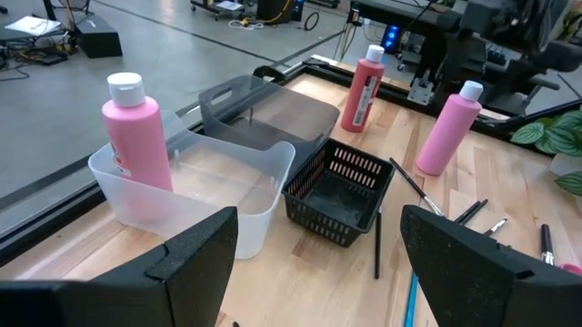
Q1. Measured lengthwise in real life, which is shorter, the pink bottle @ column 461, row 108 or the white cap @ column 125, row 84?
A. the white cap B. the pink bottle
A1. A

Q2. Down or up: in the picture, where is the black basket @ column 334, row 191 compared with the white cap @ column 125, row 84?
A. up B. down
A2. B

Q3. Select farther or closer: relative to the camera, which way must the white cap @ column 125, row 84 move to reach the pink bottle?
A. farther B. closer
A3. A

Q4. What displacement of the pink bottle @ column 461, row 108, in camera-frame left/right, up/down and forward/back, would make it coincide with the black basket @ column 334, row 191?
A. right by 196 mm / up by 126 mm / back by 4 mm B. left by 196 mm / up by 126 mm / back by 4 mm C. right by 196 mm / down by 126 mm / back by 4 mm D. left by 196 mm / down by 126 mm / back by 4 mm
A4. D

